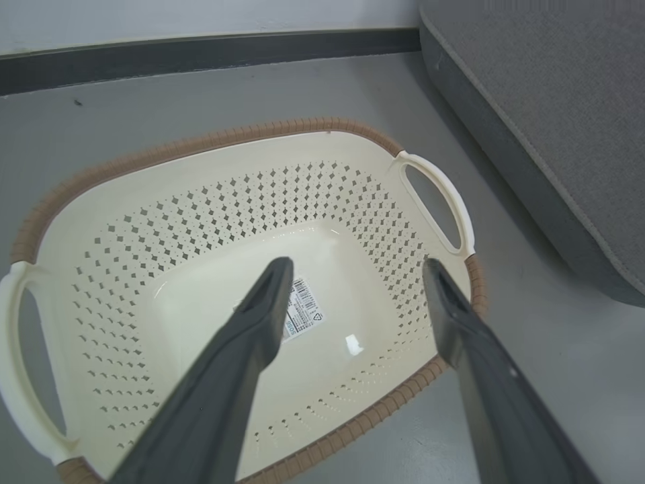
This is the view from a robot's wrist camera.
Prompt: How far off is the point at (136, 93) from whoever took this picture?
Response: 47.4cm

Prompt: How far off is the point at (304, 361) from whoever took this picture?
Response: 35.0cm

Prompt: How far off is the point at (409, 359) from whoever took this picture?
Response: 27.2cm

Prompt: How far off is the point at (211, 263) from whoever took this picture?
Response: 37.6cm

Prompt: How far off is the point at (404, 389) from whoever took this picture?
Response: 21.5cm

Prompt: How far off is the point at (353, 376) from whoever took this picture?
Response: 34.3cm

